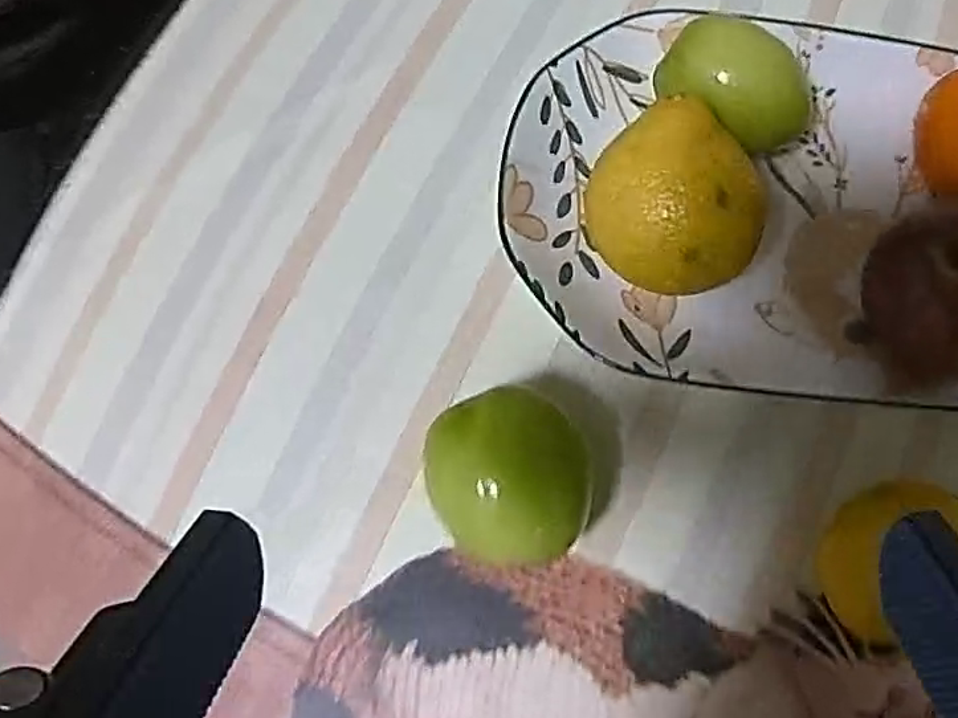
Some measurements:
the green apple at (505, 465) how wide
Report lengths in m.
0.052 m.
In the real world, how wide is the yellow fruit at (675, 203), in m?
0.059 m.
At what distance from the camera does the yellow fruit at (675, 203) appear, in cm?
25.2 cm.
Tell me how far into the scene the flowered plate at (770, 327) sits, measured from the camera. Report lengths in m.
0.294 m.
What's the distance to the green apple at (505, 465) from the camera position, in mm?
243 mm.
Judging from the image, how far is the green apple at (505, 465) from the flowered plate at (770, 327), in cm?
11.4 cm.
